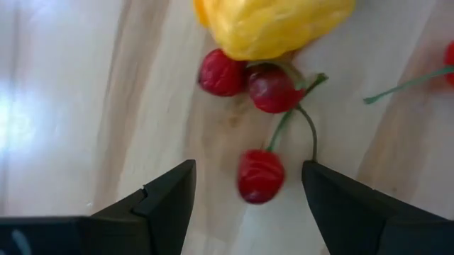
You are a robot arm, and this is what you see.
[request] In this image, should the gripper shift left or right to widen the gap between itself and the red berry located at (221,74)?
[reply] Right
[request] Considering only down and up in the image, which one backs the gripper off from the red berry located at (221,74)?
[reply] Down
